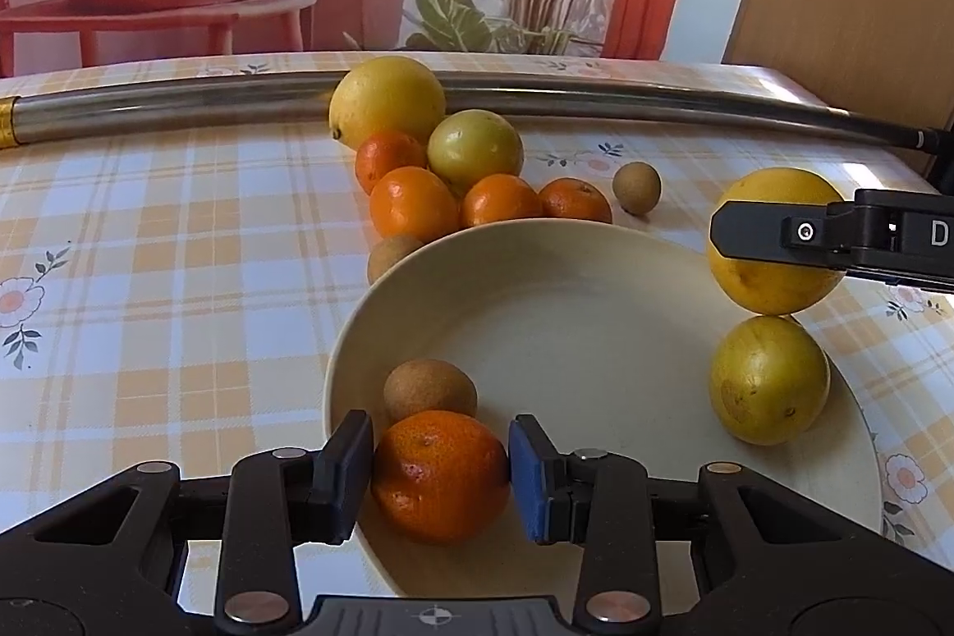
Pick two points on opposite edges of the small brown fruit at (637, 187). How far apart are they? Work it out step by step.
Physical span ≈ 2.8 cm
Edge pixels: (624, 164), (651, 210)
Span in the image = √((651 - 624)² + (210 - 164)²) = 53 px
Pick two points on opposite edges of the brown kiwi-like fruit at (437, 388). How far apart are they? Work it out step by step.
Physical span ≈ 2.8 cm
Edge pixels: (382, 393), (474, 385)
Span in the image = √((474 - 382)² + (393 - 385)²) = 92 px
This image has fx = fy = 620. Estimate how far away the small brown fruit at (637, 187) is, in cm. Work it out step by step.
Depth = focal length × physical span / span in the image = 620 × 2.8 / 53 = 32.8 cm
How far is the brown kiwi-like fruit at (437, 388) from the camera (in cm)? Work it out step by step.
Depth = focal length × physical span / span in the image = 620 × 2.8 / 92 = 18.9 cm
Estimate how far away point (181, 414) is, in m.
0.19
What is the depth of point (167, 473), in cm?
8.9
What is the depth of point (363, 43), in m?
0.76
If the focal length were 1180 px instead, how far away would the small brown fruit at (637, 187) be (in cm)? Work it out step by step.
Depth = focal length × physical span / span in the image = 1180 × 2.8 / 53 = 62.3 cm
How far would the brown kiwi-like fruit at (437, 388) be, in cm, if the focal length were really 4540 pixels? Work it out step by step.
Depth = focal length × physical span / span in the image = 4540 × 2.8 / 92 = 138.2 cm
